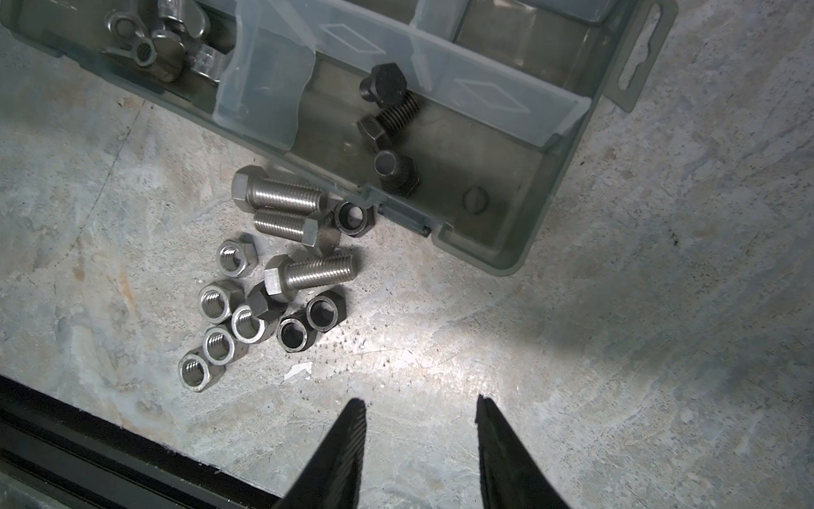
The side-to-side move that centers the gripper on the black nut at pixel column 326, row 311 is 5 centimetres to the left.
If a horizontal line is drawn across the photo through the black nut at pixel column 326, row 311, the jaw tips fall below it.
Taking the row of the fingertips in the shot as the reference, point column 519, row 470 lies below it.
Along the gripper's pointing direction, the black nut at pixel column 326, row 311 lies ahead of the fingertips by 8 centimetres.
